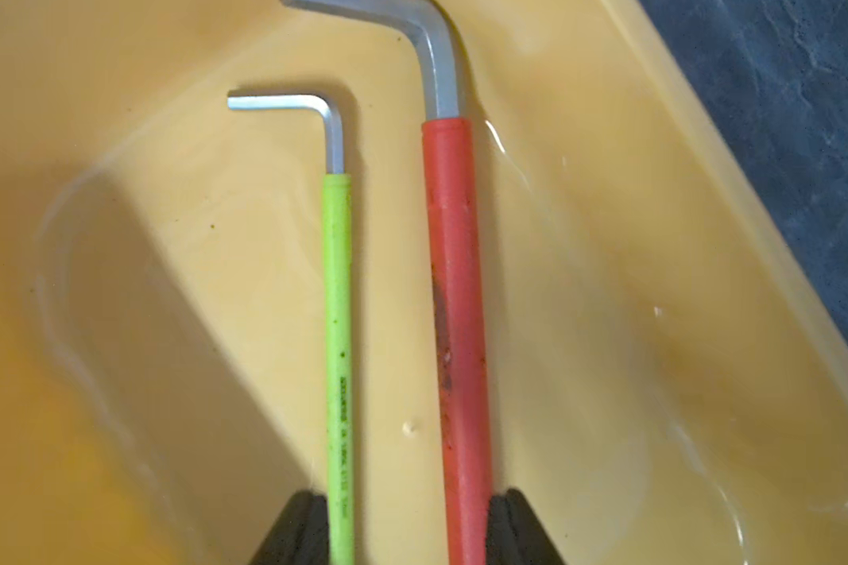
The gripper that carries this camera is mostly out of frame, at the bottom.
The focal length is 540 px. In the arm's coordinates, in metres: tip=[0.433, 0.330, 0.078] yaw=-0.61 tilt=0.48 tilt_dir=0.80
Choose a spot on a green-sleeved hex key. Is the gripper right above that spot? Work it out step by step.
Green-sleeved hex key: pixel (338, 183)
Going straight down, the gripper lands at: (385, 417)
Gap right in the image ≈ -0.014 m
Gap up in the image ≈ 0.062 m
Image right, in the arm's axes = (cos(yaw), sin(yaw)) = (cos(-0.61), sin(-0.61)) = (0.820, -0.573)
Image up, in the arm's axes = (-sin(yaw), cos(yaw)) = (0.573, 0.820)
Move = gap right × image right + gap up × image up = -0.014 × (0.820, -0.573) + 0.062 × (0.573, 0.820) = (0.024, 0.059) m
Target = tip + move = (0.433, 0.330) + (0.024, 0.059) = (0.457, 0.389) m
Distance to move = √(0.024² + 0.059²) = 0.064 m
Lined up (within 0.02 m)? 0.064 ≥ 0.02, so no
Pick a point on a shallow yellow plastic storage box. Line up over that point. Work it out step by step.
Shallow yellow plastic storage box: pixel (14, 285)
Going straight down, the gripper lands at: (385, 417)
Gap right in the image ≈ -0.096 m
Gap up in the image ≈ 0.036 m
Image right, in the arm's axes = (cos(yaw), sin(yaw)) = (cos(-0.61), sin(-0.61)) = (0.820, -0.573)
Image up, in the arm's axes = (-sin(yaw), cos(yaw)) = (0.573, 0.820)
Move = gap right × image right + gap up × image up = -0.096 × (0.820, -0.573) + 0.036 × (0.573, 0.820) = (-0.058, 0.085) m
Target = tip + move = (0.433, 0.330) + (-0.058, 0.085) = (0.375, 0.415) m
Distance to move = √((-0.058)² + 0.085²) = 0.103 m
Lined up already (within 0.02 m)? 0.103 ≥ 0.02, so no
